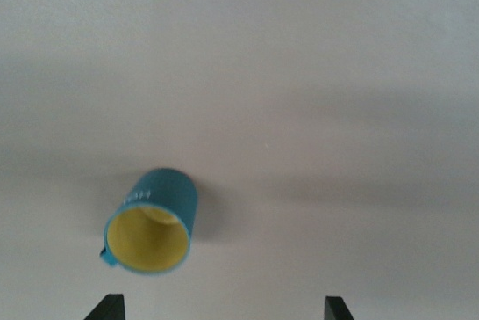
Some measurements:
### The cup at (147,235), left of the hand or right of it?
left

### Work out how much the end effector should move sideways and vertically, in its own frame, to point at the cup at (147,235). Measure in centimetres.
left by 10.7 and down by 3.2

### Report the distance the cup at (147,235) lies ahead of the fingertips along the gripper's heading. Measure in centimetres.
23.2

